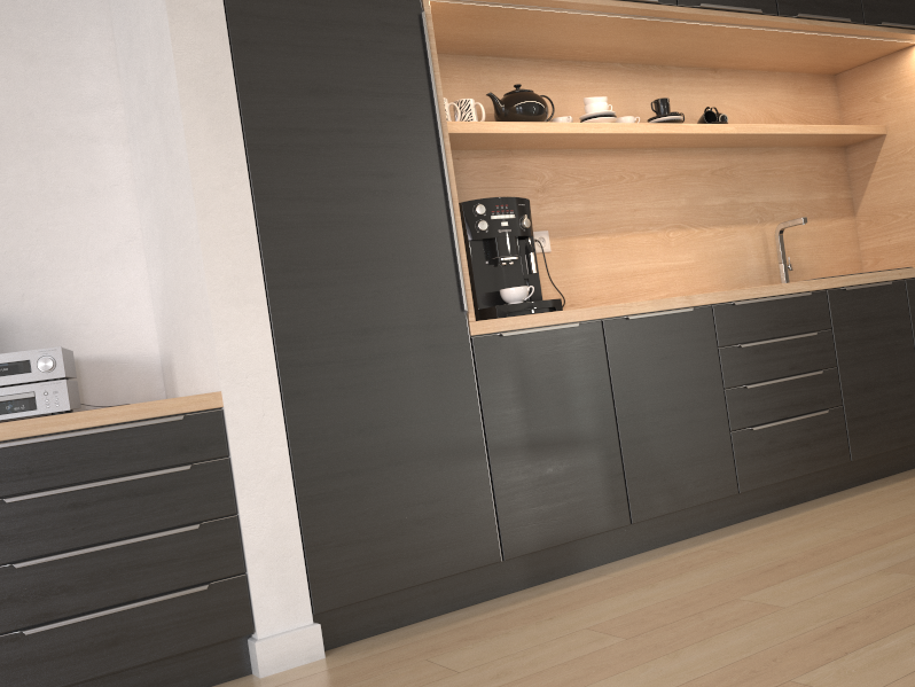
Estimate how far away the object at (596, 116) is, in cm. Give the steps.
Endpoints: (579, 118), (616, 115)
Actual size ≈ 14.5 cm
Apparent size = √((616 − 579)² + (118 − 115)²) = 37 px
Focal length ≈ 1020 px
Depth = focal length × actual size / apparent size = 1020 × 14.5 / 37 = 399.7 cm
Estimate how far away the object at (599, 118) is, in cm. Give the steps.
Endpoints: (579, 118), (619, 118)
Actual size ≈ 15.3 cm
Apparent size = 619 − 579 = 40 px
Depth = focal length × actual size / apparent size = 1020 × 15.3 / 40 = 390.1 cm
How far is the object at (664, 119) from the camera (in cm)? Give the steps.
Endpoints: (647, 118), (685, 118)
Actual size ≈ 15.3 cm
Apparent size = 685 − 647 = 38 px
Depth = focal length × actual size / apparent size = 1020 × 15.3 / 38 = 410.7 cm
